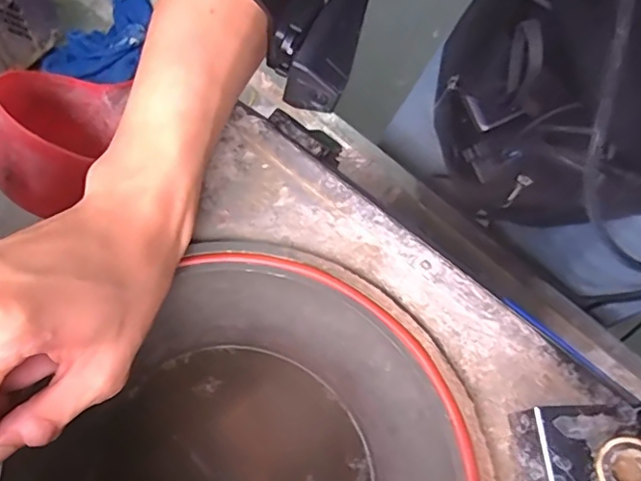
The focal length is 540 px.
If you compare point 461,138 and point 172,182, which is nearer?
point 172,182

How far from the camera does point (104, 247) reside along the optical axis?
212 millimetres

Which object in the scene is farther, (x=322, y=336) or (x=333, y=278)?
(x=322, y=336)

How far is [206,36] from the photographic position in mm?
258

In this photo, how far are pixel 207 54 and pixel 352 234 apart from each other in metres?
0.11

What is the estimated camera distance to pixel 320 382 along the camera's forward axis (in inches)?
14.62

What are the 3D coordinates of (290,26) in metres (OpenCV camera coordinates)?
(-0.017, -0.106, 0.287)

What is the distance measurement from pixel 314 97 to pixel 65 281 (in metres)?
0.16

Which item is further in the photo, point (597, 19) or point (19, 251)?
point (597, 19)

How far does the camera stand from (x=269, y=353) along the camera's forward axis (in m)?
0.37

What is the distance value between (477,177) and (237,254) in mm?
333

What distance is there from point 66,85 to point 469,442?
474 mm

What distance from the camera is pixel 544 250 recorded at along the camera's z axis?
0.62 metres

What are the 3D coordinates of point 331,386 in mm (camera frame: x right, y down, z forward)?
(7, 99, 367)

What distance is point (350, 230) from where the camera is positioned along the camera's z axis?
0.29 meters

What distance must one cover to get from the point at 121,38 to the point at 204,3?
1.266 feet

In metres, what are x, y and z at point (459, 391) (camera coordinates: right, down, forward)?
(0.062, 0.069, 0.255)

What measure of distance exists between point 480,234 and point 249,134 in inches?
13.00

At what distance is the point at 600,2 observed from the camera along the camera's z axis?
16.06 inches

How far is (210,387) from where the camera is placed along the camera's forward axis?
360mm

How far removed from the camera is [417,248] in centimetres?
29.2

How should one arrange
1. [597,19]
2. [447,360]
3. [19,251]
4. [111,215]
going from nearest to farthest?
[19,251] → [111,215] → [447,360] → [597,19]

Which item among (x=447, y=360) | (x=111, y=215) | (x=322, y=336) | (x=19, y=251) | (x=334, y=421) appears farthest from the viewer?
(x=334, y=421)
